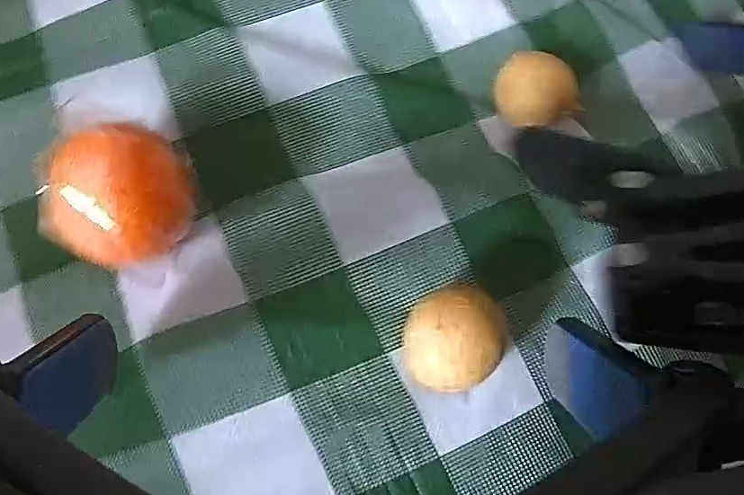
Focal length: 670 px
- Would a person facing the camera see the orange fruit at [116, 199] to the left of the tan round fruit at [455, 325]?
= no
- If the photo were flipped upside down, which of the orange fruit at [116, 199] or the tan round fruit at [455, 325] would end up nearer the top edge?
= the tan round fruit
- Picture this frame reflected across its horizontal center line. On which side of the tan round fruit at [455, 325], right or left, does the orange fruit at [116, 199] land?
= left
